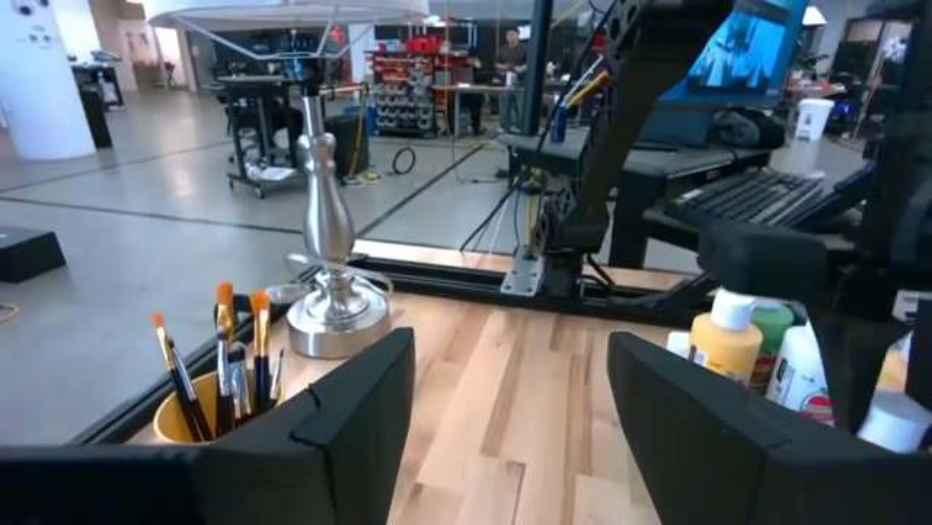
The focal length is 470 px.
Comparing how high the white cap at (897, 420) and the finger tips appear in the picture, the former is lower.
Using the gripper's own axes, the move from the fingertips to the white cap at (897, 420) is 19.0 centimeters right, 8.7 centimeters down and 8.6 centimeters forward.
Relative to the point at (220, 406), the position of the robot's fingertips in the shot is higher.
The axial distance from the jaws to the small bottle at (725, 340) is 21.6 centimeters.
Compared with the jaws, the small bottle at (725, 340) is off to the right.
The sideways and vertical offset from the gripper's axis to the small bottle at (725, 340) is 18.1 centimeters right and 11.6 centimeters down.
